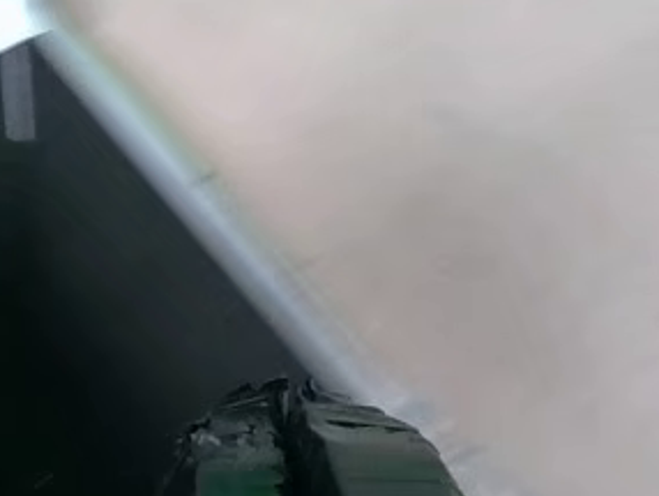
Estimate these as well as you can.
Query: Is the gap between the camera and the spot at <261, 201> smaller than 7 centimeters?
Result: no
Query: Seen from the camera, which is farther off, the spot at <279, 305> or the spot at <47, 74>?
Result: Looks like the spot at <47, 74>.
Query: Which one is more in the foreground, the spot at <153, 74> or the spot at <570, 342>?
Result: The spot at <570, 342> is in front.
Query: At what distance from the camera does the spot at <383, 68> appear? A rough figure will do.
Result: Maybe 14 centimeters.
Query: Tell me how far into the scene the spot at <427, 250> sits, measured from the camera. A rough figure will do.
Result: I'd estimate 13 centimeters.
Query: Straight-line distance, the spot at <153, 74> to the spot at <427, 250>? A rough figure will do.
Result: Close to 5 centimeters.
Query: Next, the distance between the spot at <47, 74> and the spot at <383, 68>. A rough figure will do.
Result: Estimated: 5 centimeters.
